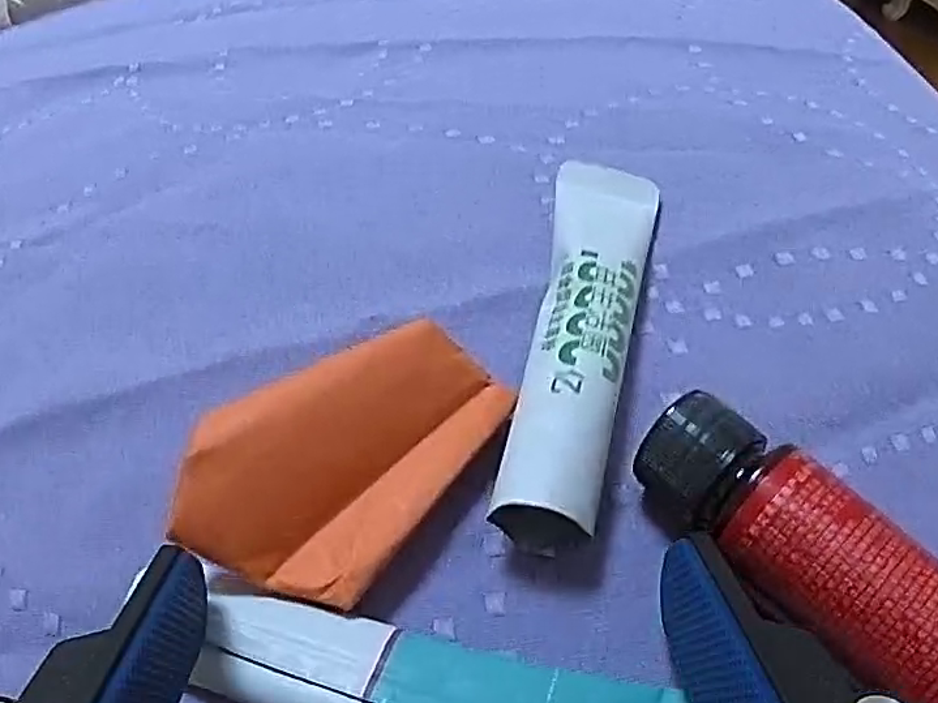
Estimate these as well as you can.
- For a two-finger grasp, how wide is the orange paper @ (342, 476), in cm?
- approx. 3.5 centimetres
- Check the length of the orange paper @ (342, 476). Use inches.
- approx. 2.2 inches
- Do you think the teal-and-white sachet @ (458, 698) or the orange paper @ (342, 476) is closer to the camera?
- the teal-and-white sachet
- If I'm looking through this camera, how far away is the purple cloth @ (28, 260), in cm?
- approx. 18.7 centimetres
